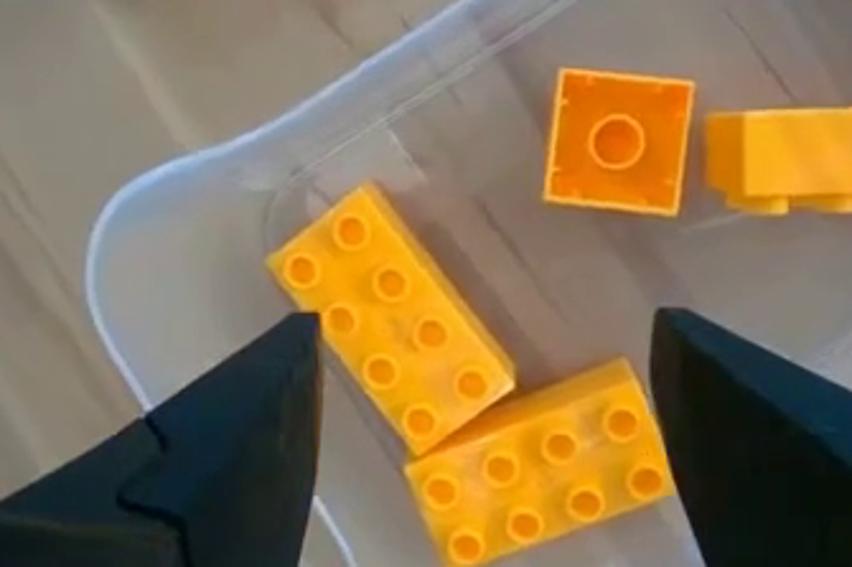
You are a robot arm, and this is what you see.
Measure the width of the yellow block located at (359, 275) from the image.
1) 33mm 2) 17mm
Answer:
1
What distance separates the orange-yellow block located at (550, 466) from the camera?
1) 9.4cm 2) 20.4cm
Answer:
2
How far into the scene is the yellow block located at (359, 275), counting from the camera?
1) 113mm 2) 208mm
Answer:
2
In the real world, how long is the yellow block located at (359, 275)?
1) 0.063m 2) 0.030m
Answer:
1
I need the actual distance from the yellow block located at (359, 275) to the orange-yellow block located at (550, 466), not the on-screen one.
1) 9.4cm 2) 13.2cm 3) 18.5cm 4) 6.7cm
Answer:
4
